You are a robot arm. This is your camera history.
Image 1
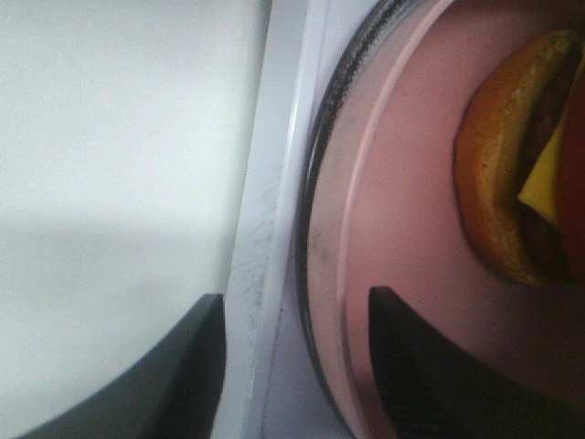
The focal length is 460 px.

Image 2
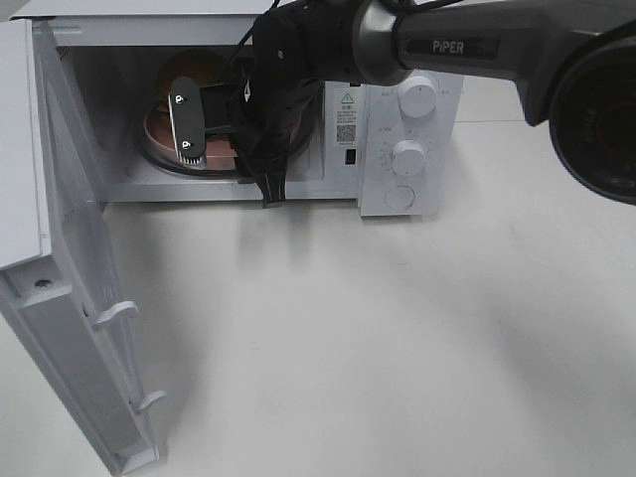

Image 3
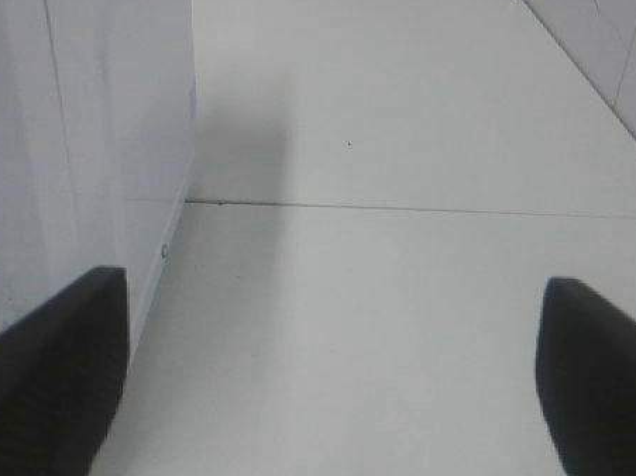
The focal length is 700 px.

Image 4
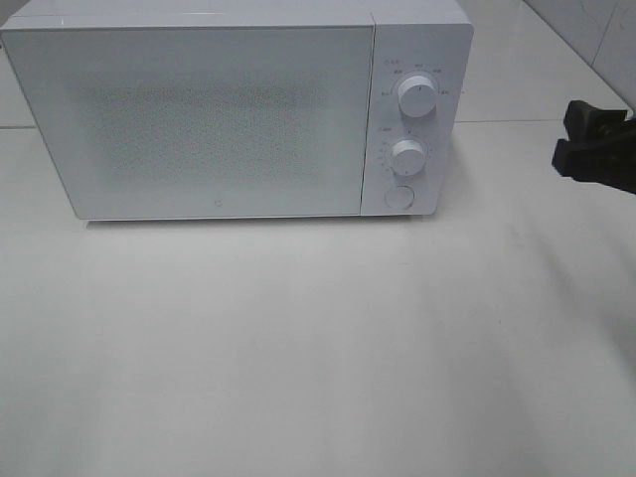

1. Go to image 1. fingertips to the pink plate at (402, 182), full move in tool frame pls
Go 0.046 m right, 0.014 m up and 0.074 m forward.
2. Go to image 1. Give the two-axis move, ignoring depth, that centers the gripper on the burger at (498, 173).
Shift 0.081 m right and 0.019 m up.
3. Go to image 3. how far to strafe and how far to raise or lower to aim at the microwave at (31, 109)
Shift 0.096 m left and 0.000 m up.
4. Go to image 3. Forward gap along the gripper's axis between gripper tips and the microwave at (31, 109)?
Around 0.115 m forward.
